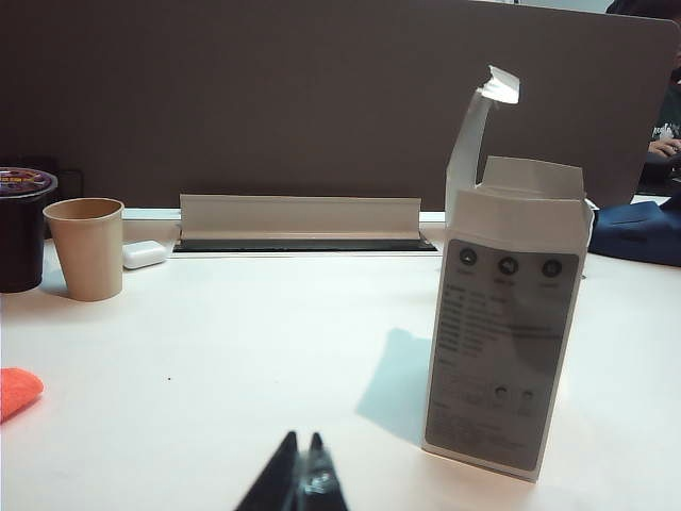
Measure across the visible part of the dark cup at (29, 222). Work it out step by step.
Real size ≈ 13.0 cm
Edge pixels: (29, 168), (29, 290)
Size in the image = 290 - 168 = 122 px
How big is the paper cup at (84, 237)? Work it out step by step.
Real size ≈ 11.0 cm
Edge pixels: (84, 198), (84, 300)
Size in the image = 300 - 198 = 102 px
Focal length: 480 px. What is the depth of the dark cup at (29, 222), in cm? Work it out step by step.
Distance = focal length * real size / size in the image = 480 * 13.0 / 122 = 51.1 cm
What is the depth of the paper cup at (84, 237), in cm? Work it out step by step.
Distance = focal length * real size / size in the image = 480 * 11.0 / 102 = 51.8 cm
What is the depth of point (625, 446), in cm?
36.1
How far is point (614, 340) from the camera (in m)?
0.507
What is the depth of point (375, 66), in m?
0.716
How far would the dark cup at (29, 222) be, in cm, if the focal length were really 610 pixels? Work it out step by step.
Distance = focal length * real size / size in the image = 610 * 13.0 / 122 = 65.0 cm
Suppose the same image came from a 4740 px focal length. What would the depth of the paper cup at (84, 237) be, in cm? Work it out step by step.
Distance = focal length * real size / size in the image = 4740 * 11.0 / 102 = 511.2 cm
